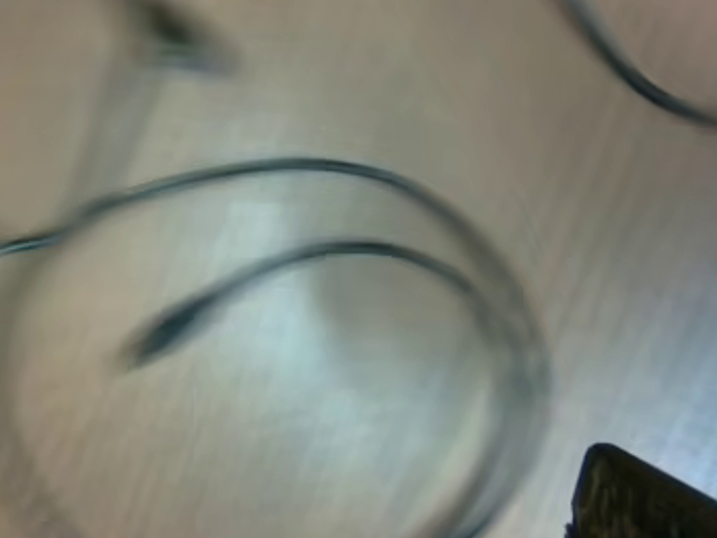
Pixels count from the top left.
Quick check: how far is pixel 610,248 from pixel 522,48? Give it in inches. 3.1 in
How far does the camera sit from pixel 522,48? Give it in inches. 9.9 in
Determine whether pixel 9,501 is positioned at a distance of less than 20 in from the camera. yes
